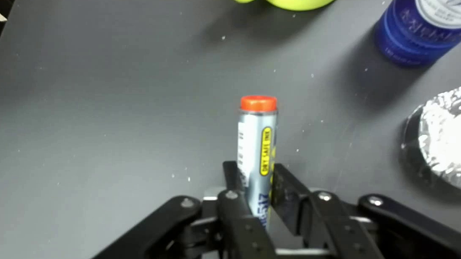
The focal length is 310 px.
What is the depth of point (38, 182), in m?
0.256
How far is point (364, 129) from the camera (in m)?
0.228
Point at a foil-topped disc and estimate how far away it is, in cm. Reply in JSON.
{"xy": [446, 134], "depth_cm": 20.1}
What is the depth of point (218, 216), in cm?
12.1
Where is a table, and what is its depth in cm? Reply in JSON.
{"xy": [119, 142], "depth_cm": 25.3}
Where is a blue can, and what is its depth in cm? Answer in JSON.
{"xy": [415, 32], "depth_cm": 19.9}
